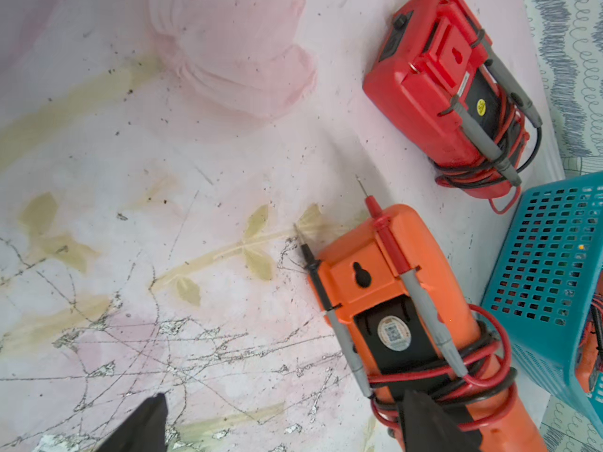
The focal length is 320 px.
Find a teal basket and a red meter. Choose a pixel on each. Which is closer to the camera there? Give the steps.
Teal basket: pixel (577, 233), depth: about 36.0 cm
Red meter: pixel (440, 84), depth: about 22.5 cm
Depths: 22.5 < 36.0
Answer: red meter
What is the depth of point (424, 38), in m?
0.226
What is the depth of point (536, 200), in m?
0.425
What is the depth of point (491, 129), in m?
0.271
